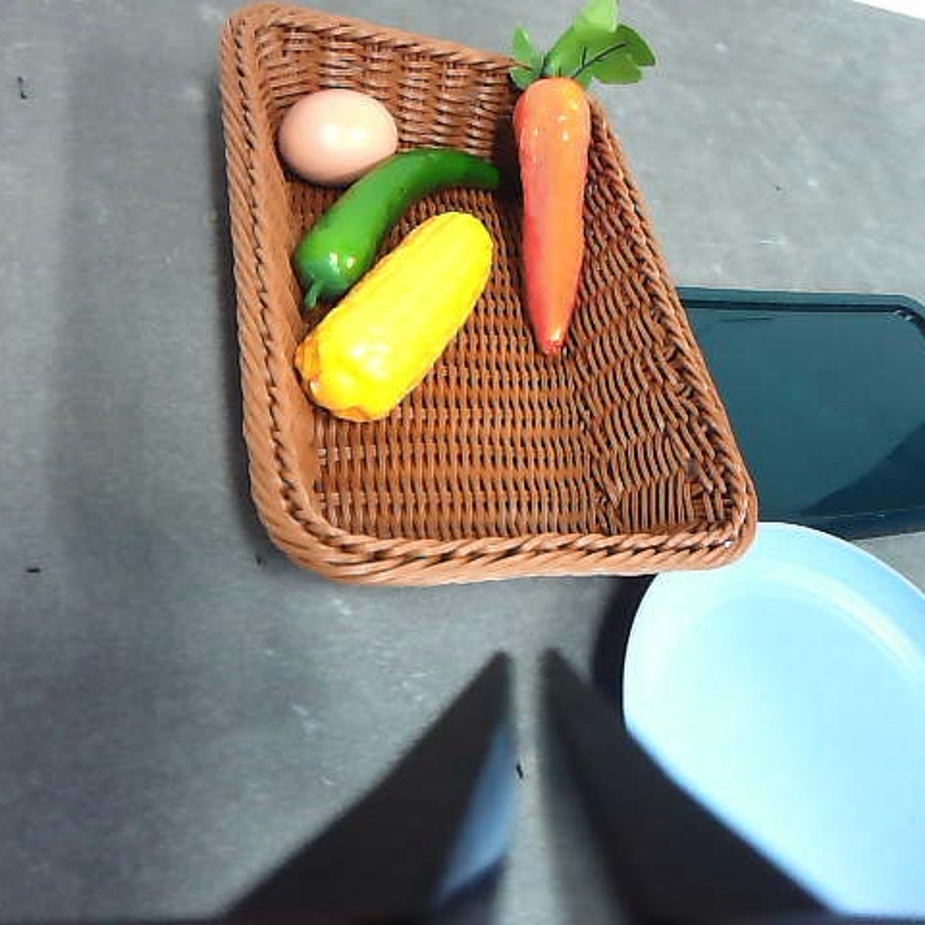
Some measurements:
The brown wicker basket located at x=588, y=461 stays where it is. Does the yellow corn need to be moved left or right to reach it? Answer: Right.
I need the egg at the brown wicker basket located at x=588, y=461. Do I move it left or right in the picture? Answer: Right.
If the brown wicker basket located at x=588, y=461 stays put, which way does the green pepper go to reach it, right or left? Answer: Right.
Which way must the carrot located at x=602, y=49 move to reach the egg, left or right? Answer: Left.
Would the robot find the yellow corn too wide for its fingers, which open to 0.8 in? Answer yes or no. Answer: Yes.
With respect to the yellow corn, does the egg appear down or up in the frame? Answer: Up.
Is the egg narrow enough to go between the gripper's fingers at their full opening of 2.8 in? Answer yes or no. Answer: Yes.
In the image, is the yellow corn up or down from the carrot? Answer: Down.
